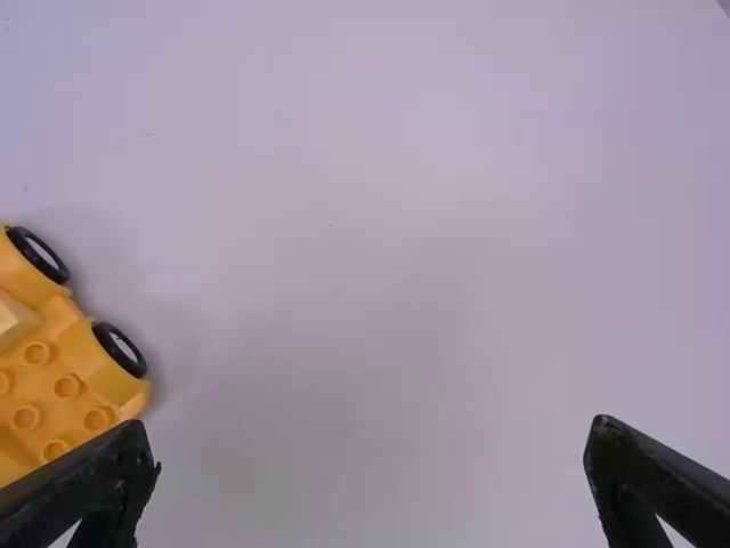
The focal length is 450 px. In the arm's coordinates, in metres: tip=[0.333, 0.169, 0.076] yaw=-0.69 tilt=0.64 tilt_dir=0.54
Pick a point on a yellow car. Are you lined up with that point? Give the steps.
Yellow car: at (72, 371)
Where the gripper would land if it went straight down: (309, 391)
Offset right in the image: about -0.088 m
Offset up in the image: about 0.011 m
Image right, in the arm's axes = (cos(yaw), sin(yaw)) = (cos(-0.69), sin(-0.69)) = (0.771, -0.637)
Image up, in the arm's axes = (-sin(yaw), cos(yaw)) = (0.637, 0.771)
Move = offset right * image right + offset up * image up = -0.088 * (0.771, -0.637) + 0.011 * (0.637, 0.771) = (-0.061, 0.065) m
Target = tip + move = (0.333, 0.169) + (-0.061, 0.065) = (0.272, 0.234) m
Length of the move = sqrt((-0.061)^2 + 0.065^2) = 0.089 m
Lined up (within 0.02 m)? 0.089 >= 0.02, so no
